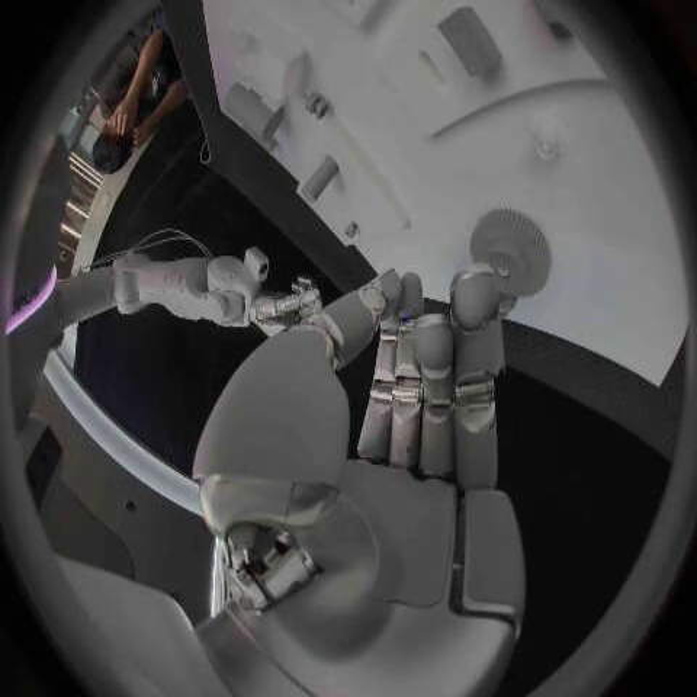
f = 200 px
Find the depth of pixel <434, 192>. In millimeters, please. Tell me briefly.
Roughly 129 mm from the viewpoint.
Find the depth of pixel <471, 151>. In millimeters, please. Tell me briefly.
Roughly 83 mm from the viewpoint.
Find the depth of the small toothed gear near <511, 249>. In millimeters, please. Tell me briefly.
Roughly 96 mm from the viewpoint.
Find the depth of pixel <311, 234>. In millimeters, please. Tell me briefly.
Roughly 440 mm from the viewpoint.
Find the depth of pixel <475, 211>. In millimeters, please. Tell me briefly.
Roughly 115 mm from the viewpoint.
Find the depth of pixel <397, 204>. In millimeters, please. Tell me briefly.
Roughly 166 mm from the viewpoint.
